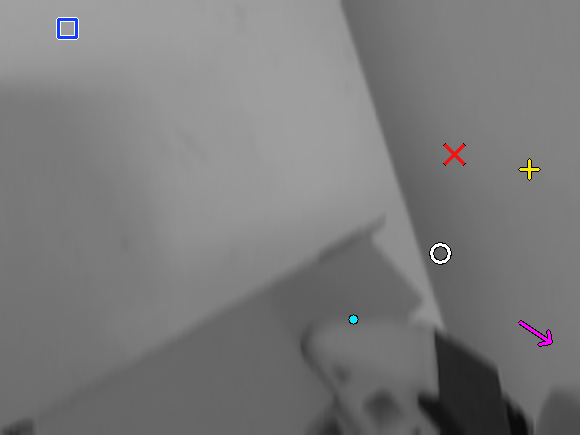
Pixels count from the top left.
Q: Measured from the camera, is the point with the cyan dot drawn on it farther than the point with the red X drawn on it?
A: No.
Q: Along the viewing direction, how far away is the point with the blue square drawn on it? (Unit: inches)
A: Around 14 in.
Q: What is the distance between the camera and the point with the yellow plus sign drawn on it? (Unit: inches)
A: The point with the yellow plus sign drawn on it sits about 29 in away.
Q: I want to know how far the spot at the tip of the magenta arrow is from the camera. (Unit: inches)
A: I'd estimate 30 in.
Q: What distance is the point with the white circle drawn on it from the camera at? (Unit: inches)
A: Around 31 in.
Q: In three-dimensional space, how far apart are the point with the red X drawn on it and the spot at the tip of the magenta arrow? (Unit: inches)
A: About 9 in apart.
